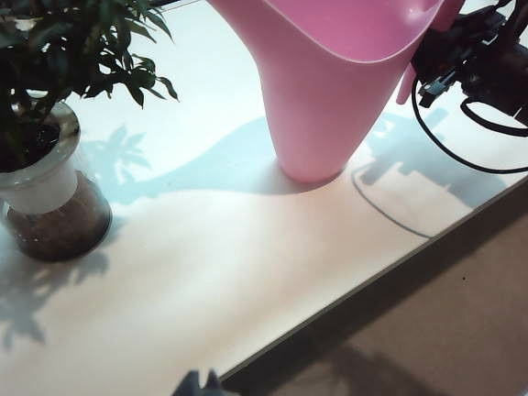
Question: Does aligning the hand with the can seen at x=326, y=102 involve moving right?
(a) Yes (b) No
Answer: (a) Yes

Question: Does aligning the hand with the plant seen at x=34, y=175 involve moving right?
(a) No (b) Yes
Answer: (a) No

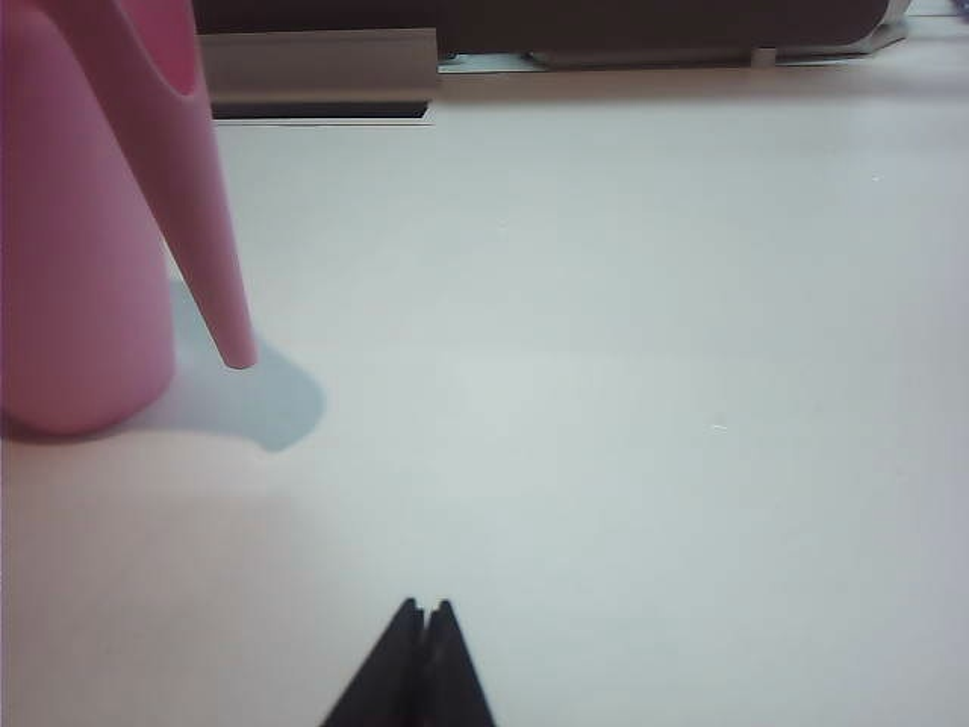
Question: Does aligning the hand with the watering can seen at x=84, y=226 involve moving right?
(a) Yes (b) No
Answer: (b) No

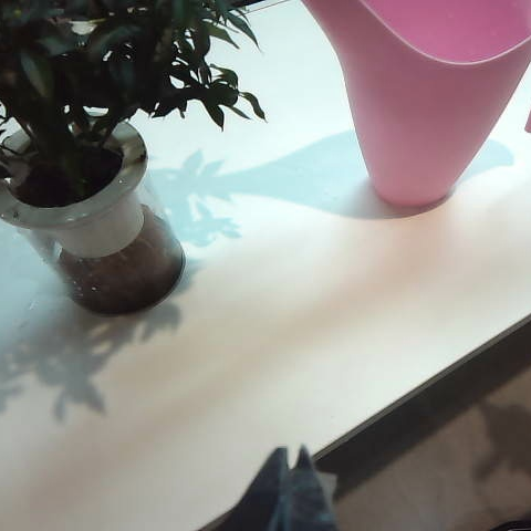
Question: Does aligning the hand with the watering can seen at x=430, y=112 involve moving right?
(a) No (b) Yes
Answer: (b) Yes

